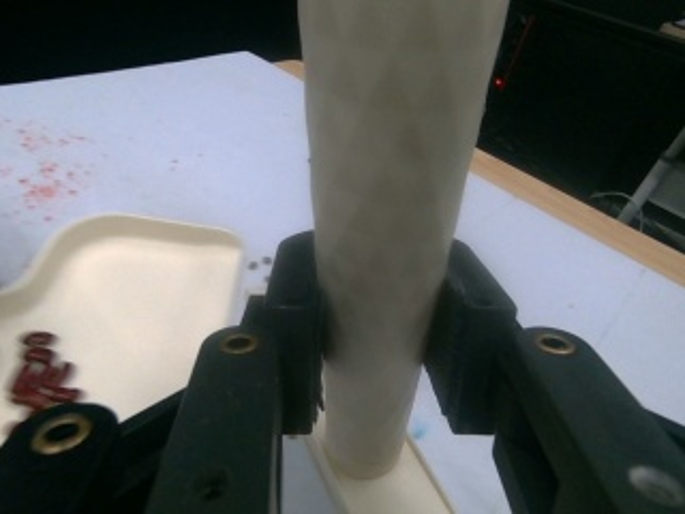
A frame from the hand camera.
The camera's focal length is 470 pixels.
(1) Tell me the distance from the camera to the spot at (390, 161). Answer in cm.
Solution: Looks like 6.5 centimetres.
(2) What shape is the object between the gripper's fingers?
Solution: It is a long, roughly cylindrical shape that widens toward the top.
(3) How far off is the spot at (146, 279) from whoever took this picture? Answer in cm.
Solution: Around 27.2 centimetres.
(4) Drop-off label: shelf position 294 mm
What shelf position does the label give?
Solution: The label gives a shelf position of 294 mm.
(5) Camera distance of the spot at pixel (412, 187)? Answer in cm.
Solution: Its depth is about 6.8 centimetres.
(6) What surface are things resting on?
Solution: They are on a white tabletop with a wood-coloured edge.
(7) Using depth, how far is the spot at (146, 279) from the spot at (390, 161)? Answer in cm.
Solution: approx 24.2 centimetres
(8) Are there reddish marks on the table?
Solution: Yes, on the left side.
